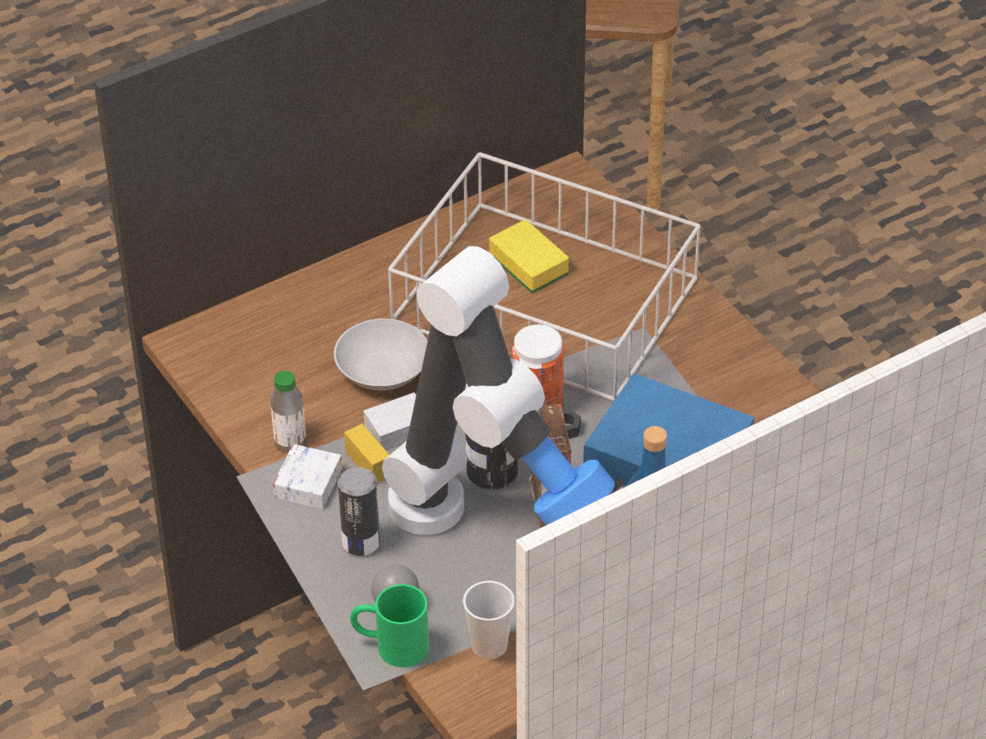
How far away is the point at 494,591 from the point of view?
3.674 m

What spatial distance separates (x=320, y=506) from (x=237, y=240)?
476 mm

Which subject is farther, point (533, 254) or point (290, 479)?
point (533, 254)

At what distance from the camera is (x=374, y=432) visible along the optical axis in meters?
3.962

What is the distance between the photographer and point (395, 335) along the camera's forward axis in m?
4.103

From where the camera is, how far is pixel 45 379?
512.6 cm

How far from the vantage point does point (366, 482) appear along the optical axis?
374.2 cm

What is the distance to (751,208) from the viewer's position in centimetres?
544.7

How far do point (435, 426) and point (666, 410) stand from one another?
1.355ft

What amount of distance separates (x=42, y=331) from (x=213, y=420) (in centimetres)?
129.5

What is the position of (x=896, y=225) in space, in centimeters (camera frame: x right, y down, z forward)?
(79.7, -28.5, 540.7)

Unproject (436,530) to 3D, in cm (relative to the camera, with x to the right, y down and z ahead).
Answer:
(-7.9, 22.6, 384.2)

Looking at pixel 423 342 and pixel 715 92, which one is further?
pixel 715 92

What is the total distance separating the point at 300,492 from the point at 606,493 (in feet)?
1.727

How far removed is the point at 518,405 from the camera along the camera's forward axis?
3509mm

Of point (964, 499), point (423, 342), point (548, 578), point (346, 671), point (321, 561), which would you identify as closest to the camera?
point (548, 578)

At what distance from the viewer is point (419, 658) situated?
3.684 m

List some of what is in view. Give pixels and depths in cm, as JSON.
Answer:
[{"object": "box", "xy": [307, 476], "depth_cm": 389.0}]
